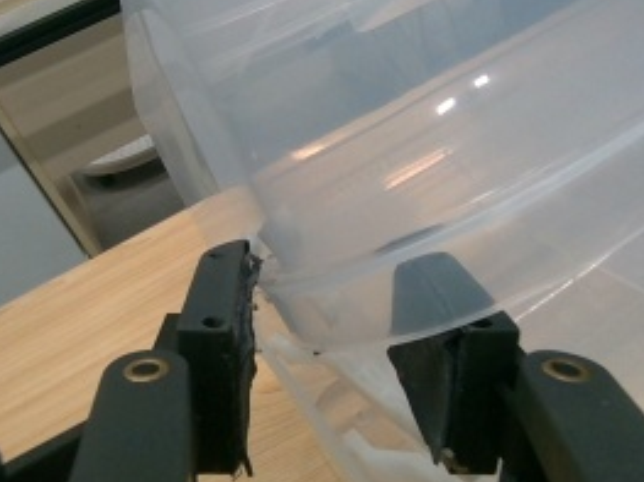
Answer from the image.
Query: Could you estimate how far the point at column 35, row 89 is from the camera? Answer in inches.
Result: Roughly 47.1 inches from the viewpoint.
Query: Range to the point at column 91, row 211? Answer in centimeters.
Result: Somewhere near 177.7 centimeters.
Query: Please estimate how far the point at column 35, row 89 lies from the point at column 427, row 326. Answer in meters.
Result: It's about 1.363 meters.
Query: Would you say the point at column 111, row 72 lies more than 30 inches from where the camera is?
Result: yes
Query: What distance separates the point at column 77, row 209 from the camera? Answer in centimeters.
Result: 151.3 centimeters from the camera.
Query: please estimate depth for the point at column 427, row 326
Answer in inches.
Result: 3.4 inches.
